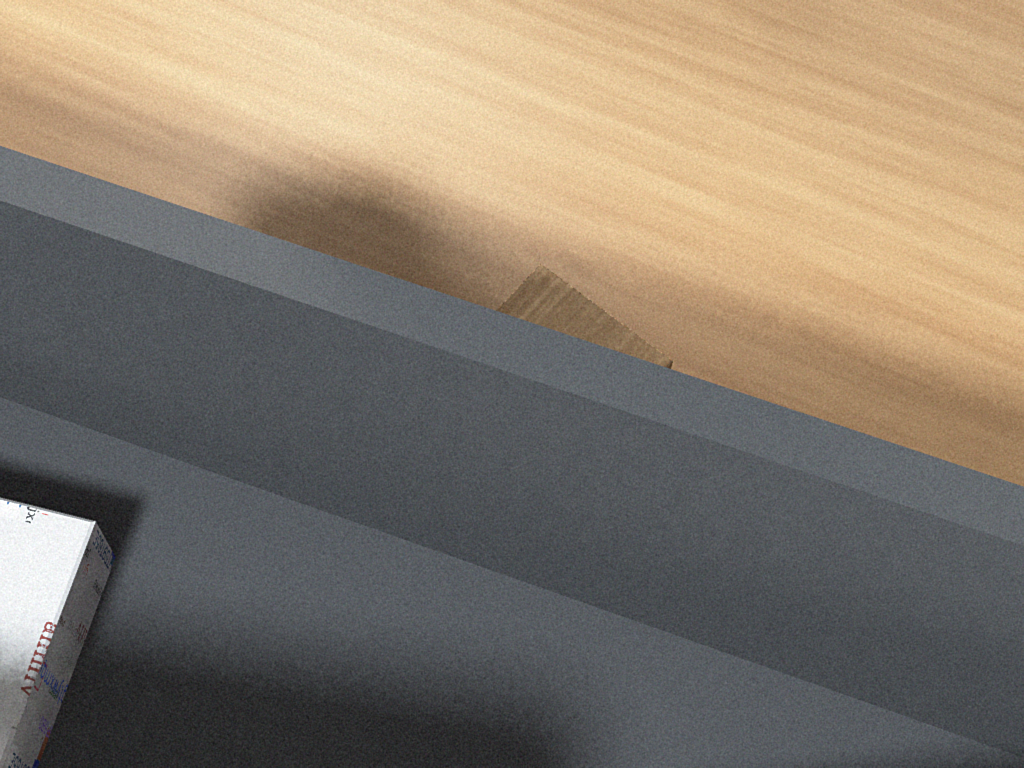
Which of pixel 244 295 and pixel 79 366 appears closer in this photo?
pixel 244 295

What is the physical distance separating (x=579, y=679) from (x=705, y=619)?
3.6 centimetres

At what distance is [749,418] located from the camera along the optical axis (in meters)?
0.32

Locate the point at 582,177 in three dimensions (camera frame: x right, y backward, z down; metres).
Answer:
(0.020, -0.478, -0.059)

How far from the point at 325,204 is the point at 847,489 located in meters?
0.21

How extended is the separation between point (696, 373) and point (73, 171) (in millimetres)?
185

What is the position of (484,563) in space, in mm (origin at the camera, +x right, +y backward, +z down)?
(-7, -422, 45)

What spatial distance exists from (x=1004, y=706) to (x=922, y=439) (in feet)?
0.29

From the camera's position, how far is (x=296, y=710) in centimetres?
40.8

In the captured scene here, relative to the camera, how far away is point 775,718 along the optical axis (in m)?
0.41

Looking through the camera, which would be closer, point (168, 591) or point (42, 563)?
point (42, 563)

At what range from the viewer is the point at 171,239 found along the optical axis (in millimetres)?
329

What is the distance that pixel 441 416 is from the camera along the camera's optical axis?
1.145 feet

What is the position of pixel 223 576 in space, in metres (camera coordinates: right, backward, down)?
(-0.072, -0.422, 0.048)

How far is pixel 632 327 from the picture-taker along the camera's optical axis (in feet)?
1.50

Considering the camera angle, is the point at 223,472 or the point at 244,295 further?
the point at 223,472

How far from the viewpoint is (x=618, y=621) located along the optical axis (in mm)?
420

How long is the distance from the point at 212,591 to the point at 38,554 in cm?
4.6

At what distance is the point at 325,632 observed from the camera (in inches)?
16.40

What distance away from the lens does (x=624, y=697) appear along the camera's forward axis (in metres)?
0.41

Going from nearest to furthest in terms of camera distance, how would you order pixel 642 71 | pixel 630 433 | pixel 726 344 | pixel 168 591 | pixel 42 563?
pixel 630 433
pixel 42 563
pixel 168 591
pixel 726 344
pixel 642 71

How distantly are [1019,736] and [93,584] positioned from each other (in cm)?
22.4

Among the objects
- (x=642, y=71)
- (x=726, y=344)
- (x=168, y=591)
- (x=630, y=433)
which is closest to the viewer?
(x=630, y=433)
